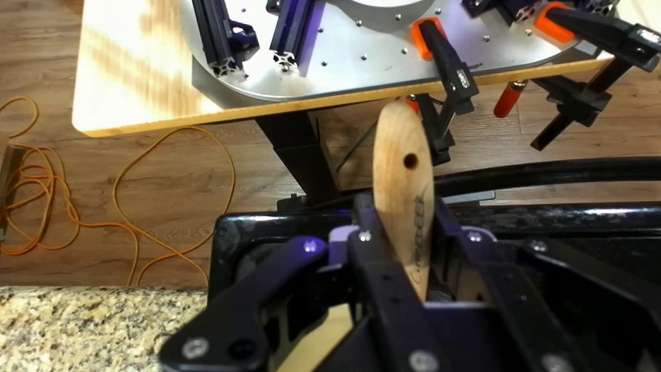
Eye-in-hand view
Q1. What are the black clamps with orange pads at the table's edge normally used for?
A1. They are normally used to hold things firmly in place.

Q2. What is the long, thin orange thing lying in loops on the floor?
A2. It is a cord or cable.

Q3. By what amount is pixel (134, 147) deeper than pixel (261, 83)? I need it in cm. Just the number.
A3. 101.7

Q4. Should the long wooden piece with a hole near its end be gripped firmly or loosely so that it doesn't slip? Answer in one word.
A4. Firmly

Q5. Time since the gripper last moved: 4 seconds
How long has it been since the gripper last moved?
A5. 4 seconds

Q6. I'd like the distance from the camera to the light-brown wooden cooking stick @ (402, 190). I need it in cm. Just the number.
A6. 14.1

